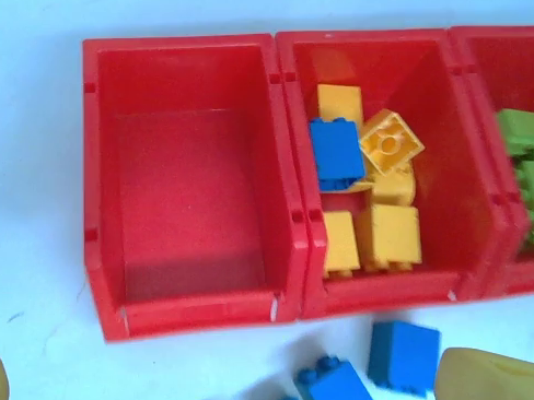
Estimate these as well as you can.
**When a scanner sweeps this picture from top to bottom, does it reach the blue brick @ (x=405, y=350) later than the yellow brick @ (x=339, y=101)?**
yes

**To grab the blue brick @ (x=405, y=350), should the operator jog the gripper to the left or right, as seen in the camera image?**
right

